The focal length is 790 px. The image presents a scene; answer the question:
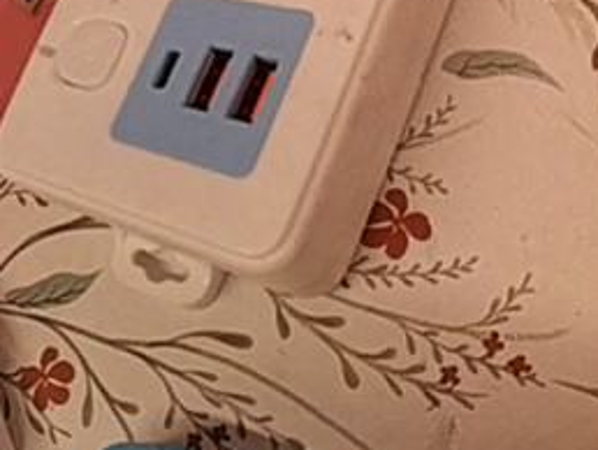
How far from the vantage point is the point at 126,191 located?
0.477 feet

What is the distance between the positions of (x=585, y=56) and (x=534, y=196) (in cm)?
3.1

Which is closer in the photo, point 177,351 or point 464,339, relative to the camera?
point 464,339

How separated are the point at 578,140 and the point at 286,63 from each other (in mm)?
58

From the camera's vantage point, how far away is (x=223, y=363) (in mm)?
162

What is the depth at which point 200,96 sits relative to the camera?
147 mm

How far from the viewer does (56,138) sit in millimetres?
156

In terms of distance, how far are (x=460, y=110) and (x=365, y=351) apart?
5.2 centimetres

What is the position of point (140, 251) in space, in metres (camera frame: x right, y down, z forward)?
(-0.035, 0.006, 0.171)

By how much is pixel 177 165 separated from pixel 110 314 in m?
0.050

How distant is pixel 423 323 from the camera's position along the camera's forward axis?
149mm

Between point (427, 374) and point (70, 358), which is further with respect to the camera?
point (70, 358)

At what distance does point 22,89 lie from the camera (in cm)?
16.4

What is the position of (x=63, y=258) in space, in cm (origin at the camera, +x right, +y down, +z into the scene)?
(-5.7, 0.8, 18.5)

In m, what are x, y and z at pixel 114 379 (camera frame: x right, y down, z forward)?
(-0.041, 0.034, 0.170)

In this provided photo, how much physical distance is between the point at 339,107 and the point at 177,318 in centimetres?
6.3

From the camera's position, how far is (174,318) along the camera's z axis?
169 mm

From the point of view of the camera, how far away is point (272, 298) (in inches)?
6.37

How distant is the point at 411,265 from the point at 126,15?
3.04 inches

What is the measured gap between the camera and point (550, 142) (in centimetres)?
14.9
